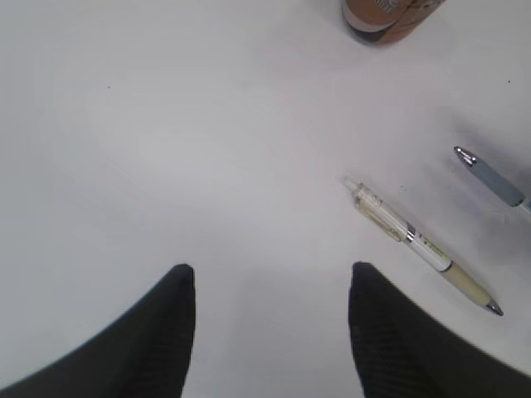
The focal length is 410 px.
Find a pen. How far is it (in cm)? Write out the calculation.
Location: (369, 205)
Edges: (344, 183), (500, 315)
Apparent size = √((500 − 344)² + (315 − 183)²) = 204 px
Physical size ≈ 14.4 cm
Depth = focal length × physical size ÷ apparent size = 410 × 14.4 ÷ 204 = 28.9 cm
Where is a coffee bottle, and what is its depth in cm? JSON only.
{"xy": [378, 21], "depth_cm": 26.0}
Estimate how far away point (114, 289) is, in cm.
26.7
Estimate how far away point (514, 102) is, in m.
0.308
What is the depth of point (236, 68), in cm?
28.4
